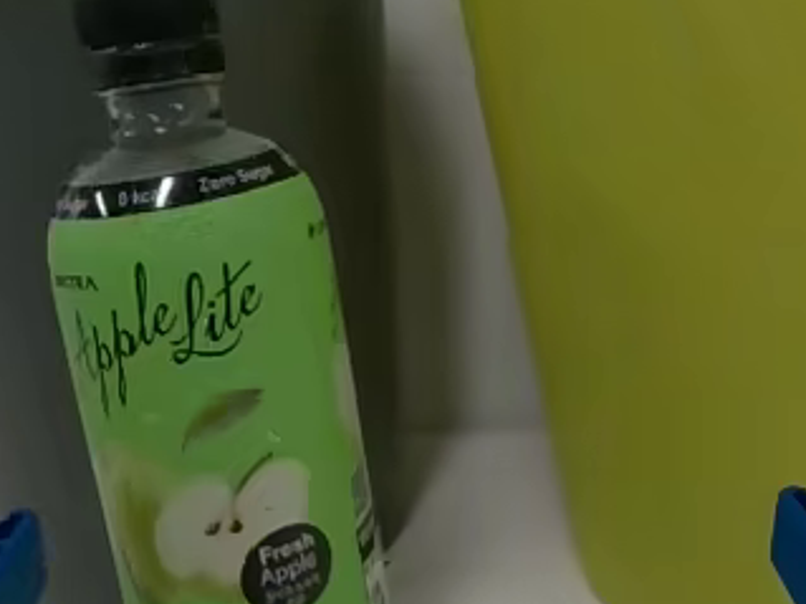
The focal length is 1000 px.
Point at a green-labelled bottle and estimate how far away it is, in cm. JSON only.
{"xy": [198, 302], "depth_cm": 20.1}
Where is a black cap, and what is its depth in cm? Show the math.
Location: (150, 31)
Opposite edges: (82, 42), (218, 22)
Size in the image = sqrt((218 - 82)^2 + (42 - 22)^2) = 137 px
Physical size ≈ 2.9 cm
Distance = focal length * physical size / size in the image = 1000 * 2.9 / 137 = 21.2 cm
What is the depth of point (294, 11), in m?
0.29
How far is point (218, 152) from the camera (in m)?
0.21
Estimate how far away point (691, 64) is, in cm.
22.4
